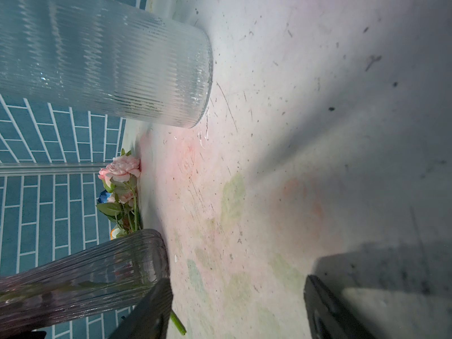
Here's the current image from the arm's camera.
### Would the pink rose @ <124, 166> need a longer hook than the vase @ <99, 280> to pull it in to the camera?
Yes

### After flipping this image so top swaps with bottom, is the vase on the right or left?
Left

### To find the vase in a copy of this photo flipped top-to-bottom, should you look on the right or left?
Left

